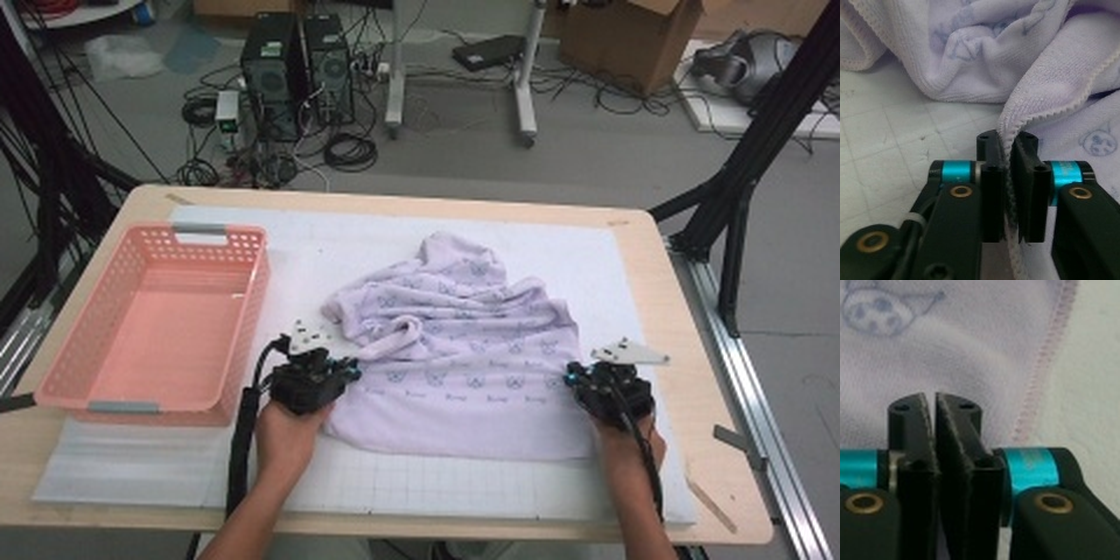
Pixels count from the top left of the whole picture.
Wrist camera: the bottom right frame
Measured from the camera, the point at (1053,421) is 13.0 centimetres away.
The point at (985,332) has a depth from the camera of 13.7 centimetres.
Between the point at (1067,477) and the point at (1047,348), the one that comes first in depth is the point at (1067,477).
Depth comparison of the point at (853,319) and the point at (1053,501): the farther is the point at (853,319).
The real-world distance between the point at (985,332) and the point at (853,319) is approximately 4.0 centimetres.
